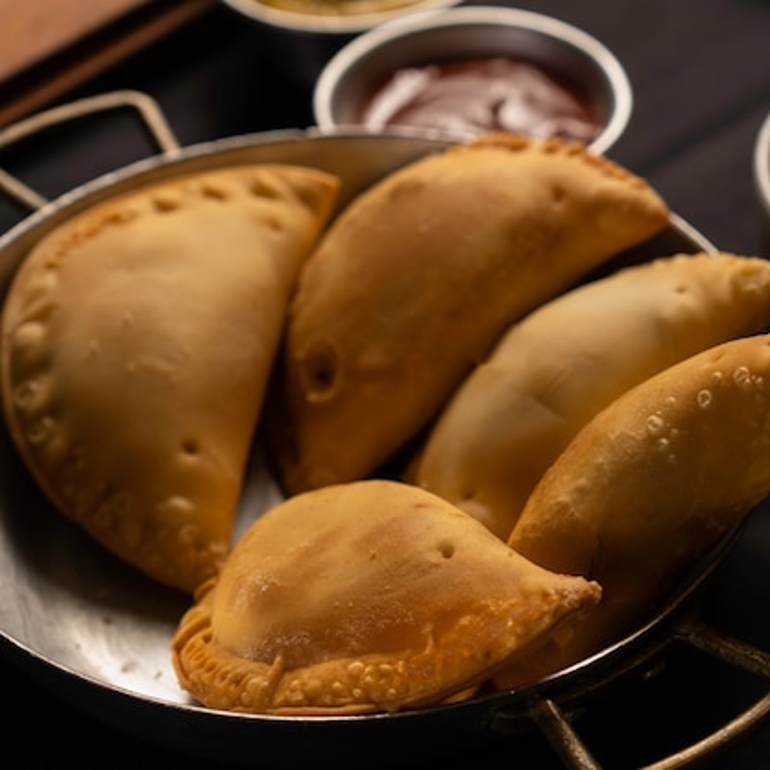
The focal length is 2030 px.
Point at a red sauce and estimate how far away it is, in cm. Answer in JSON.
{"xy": [482, 100], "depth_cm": 71.8}
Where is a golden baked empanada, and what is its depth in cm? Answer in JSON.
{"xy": [364, 606], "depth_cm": 49.0}
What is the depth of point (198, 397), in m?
0.562
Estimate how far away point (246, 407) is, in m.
0.573
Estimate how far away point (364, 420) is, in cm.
56.8
